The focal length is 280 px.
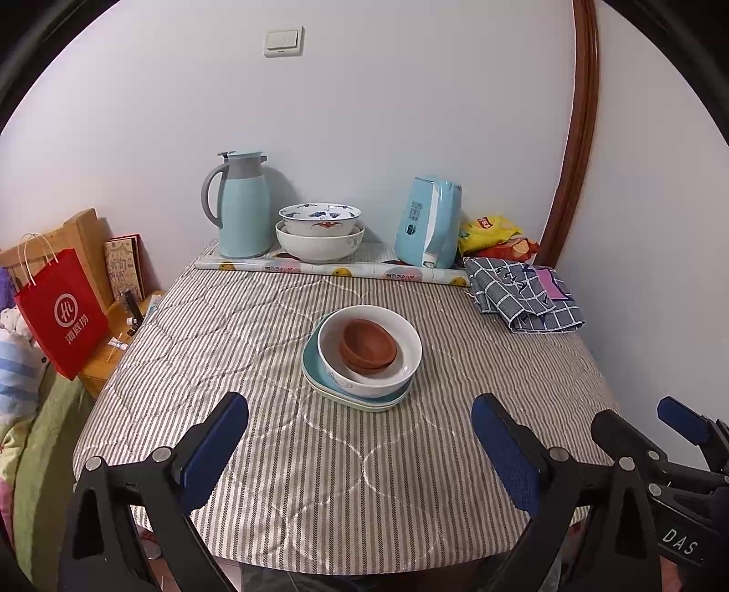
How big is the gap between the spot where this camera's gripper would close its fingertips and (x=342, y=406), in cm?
21.4

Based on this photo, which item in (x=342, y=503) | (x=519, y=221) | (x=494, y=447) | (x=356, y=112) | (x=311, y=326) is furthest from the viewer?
(x=519, y=221)

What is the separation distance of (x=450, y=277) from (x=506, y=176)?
1.196ft

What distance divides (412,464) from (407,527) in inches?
2.96

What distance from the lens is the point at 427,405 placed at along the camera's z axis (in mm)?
342

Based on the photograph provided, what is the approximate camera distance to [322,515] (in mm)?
226

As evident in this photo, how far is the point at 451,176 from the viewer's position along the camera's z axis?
24.35 inches

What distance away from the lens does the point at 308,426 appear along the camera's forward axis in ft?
0.99

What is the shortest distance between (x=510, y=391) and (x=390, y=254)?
422 mm

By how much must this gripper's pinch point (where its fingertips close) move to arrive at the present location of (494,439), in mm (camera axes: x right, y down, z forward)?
(50, 11, -43)

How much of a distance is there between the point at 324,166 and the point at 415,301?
386mm

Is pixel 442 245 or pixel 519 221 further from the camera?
pixel 519 221

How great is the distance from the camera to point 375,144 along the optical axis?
569mm

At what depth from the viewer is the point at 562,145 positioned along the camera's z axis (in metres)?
0.53

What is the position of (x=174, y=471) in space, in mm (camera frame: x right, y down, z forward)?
(-53, 44, 58)

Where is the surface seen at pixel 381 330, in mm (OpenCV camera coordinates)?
(27, 18, 355)

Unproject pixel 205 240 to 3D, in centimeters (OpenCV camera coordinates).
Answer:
(-43.6, -21.4, 68.3)

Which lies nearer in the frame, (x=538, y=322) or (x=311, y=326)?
(x=311, y=326)

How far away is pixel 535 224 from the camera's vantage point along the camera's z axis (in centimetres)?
69.3

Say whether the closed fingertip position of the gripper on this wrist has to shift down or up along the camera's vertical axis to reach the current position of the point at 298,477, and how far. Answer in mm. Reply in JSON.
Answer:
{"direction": "down", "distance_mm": 135}

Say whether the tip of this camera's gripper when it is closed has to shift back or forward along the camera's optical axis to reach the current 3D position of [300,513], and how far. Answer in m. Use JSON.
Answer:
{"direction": "forward", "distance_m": 0.094}

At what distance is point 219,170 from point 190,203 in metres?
0.23

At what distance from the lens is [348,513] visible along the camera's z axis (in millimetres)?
230

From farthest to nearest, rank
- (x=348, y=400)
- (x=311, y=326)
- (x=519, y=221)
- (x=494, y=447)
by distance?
(x=519, y=221)
(x=311, y=326)
(x=348, y=400)
(x=494, y=447)

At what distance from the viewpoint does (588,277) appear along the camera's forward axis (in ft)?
1.86

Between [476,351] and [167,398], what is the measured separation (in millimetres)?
469
